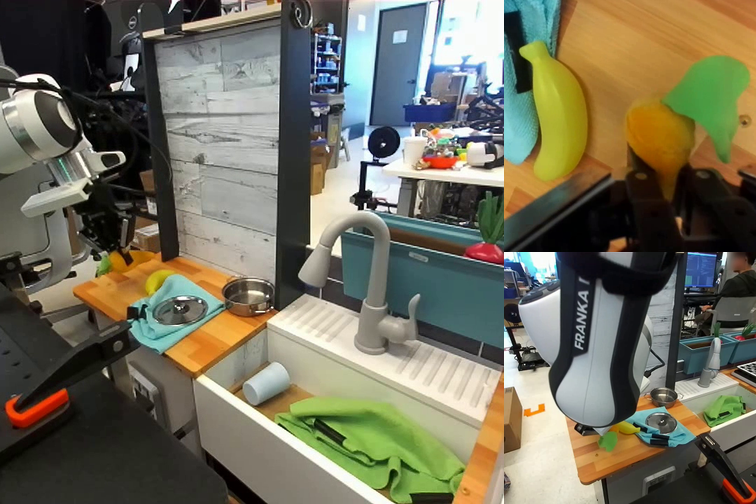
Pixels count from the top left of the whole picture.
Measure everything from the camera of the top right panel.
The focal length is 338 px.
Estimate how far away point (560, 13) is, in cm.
20.7
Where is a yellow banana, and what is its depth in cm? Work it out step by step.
Position in the image: (560, 115)
Opposite edges: (550, 56), (564, 175)
Size in pixels = √((564 − 550)² + (175 − 56)²) = 120 px
Physical size ≈ 8.0 cm
Distance = focal length × physical size / size in pixels = 338 × 8.0 / 120 = 22.5 cm
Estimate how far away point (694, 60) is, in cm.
19.4
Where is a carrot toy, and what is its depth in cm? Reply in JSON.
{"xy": [658, 132], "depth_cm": 13.9}
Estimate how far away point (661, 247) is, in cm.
8.1
